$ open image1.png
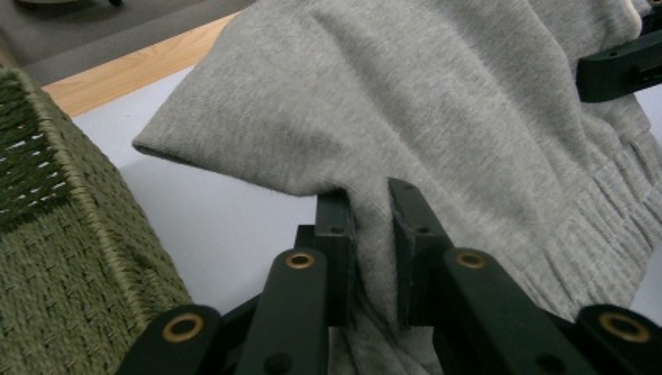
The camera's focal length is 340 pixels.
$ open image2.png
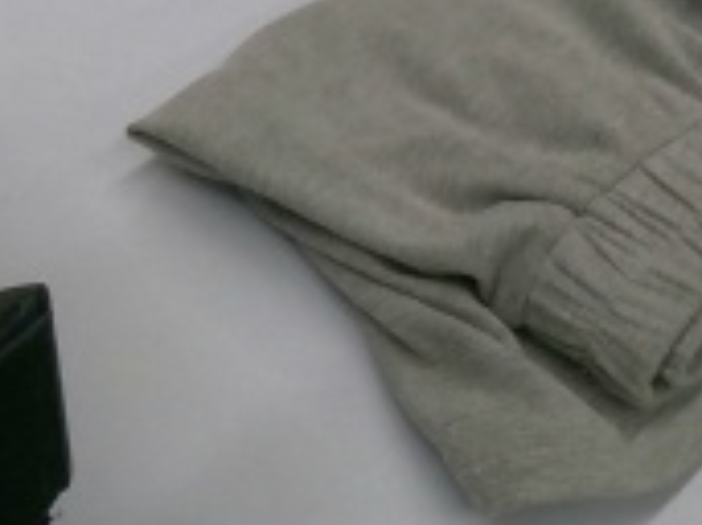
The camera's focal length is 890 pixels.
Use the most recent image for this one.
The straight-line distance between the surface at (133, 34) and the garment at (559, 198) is 18 cm.
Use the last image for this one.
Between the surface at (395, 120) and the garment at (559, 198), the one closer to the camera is the garment at (559, 198).
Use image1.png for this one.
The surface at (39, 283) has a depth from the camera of 25 cm.
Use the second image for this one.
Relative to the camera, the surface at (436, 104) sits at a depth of 30 cm.
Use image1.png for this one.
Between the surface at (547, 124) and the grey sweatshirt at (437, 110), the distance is 8 cm.
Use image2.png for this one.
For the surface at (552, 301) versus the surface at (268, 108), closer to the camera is the surface at (552, 301).
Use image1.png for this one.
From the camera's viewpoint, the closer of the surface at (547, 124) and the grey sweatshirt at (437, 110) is the grey sweatshirt at (437, 110).
